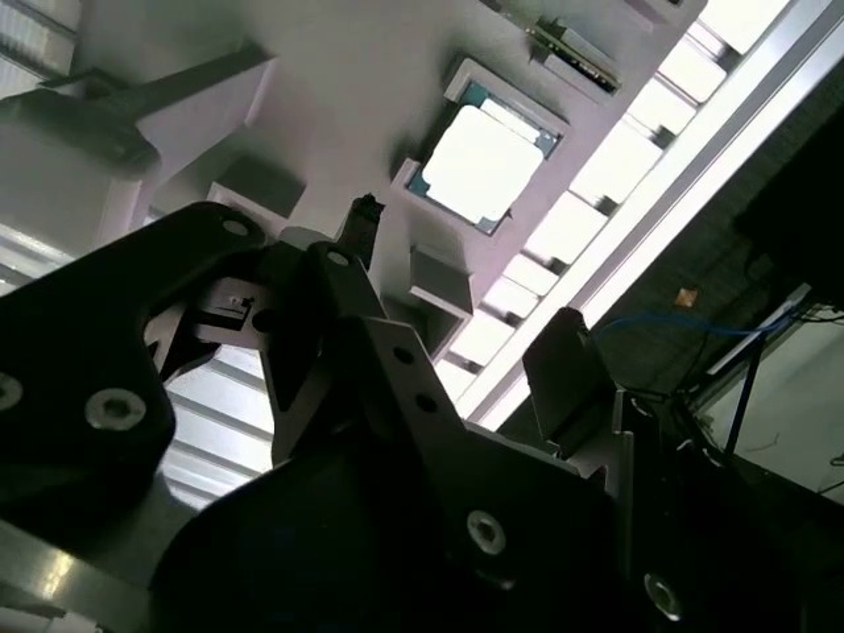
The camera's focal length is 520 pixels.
When the narrow circuit strip and the slatted table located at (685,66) are compared by distance to the camera, the closer is the narrow circuit strip.
Along the camera's viewing axis, the grey holder is 22.5cm out.
For the cpu, the width is 4.3cm.
